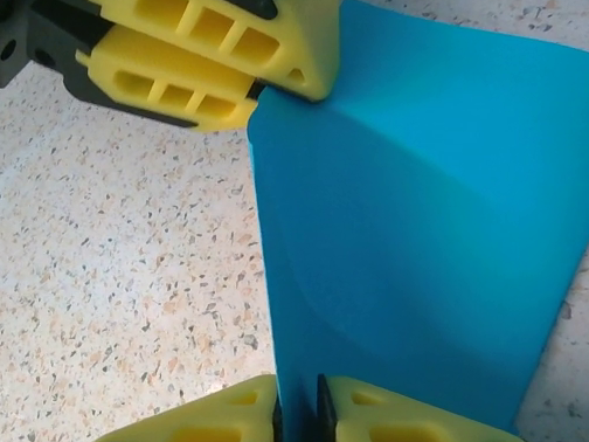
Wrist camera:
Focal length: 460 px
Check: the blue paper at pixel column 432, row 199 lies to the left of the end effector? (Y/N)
N
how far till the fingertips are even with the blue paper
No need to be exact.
approx. 2 in
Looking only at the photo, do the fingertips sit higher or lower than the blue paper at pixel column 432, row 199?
lower
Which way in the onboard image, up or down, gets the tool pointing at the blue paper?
up
